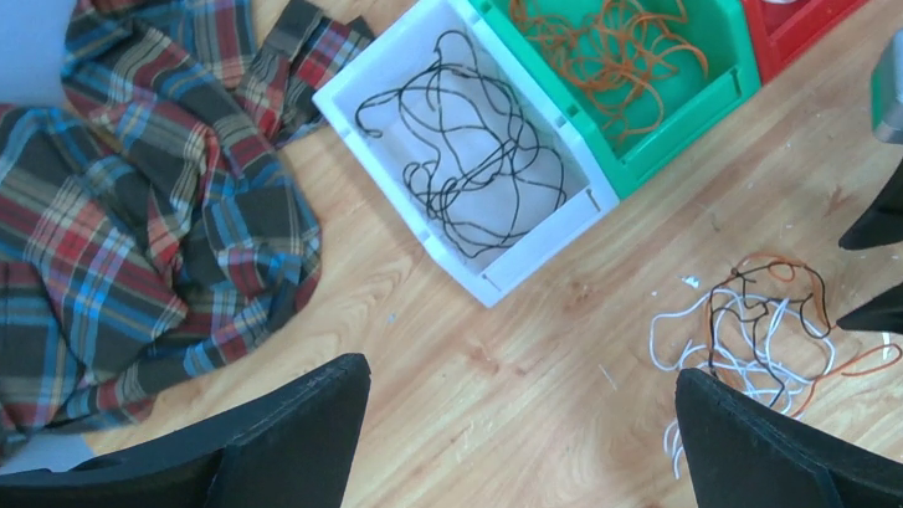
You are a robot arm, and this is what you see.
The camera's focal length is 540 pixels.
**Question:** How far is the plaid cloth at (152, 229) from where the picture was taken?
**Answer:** 41.8 cm

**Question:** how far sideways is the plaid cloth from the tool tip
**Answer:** 29.5 cm to the left

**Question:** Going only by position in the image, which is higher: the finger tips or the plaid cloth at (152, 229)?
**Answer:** the plaid cloth at (152, 229)

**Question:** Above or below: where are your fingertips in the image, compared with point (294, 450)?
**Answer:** above

